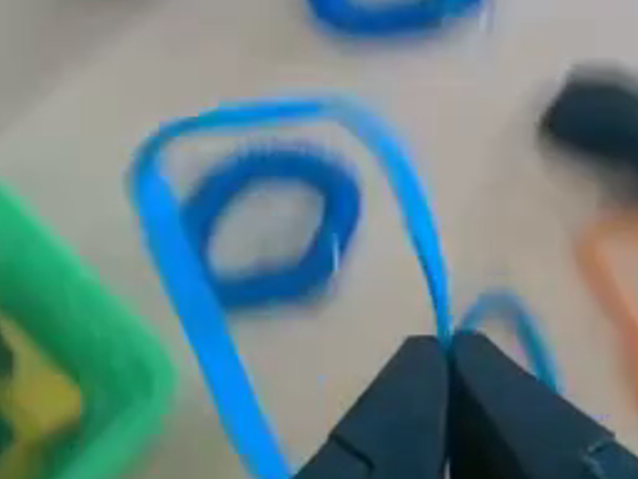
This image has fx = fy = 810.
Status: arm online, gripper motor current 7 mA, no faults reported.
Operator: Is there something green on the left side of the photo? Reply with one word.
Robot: Yes
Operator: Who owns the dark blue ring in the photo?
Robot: The photo can't tell me who owns the dark blue ring.
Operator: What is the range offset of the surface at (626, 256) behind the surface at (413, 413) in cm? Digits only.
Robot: 14.2
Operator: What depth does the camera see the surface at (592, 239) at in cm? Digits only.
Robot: 22.4
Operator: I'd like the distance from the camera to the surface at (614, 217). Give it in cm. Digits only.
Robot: 22.6
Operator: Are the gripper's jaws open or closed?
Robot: The gripper's jaws are closed.
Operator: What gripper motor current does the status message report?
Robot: The reported gripper motor current is 7 mA.
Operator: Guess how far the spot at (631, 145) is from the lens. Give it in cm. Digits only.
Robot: 21.7
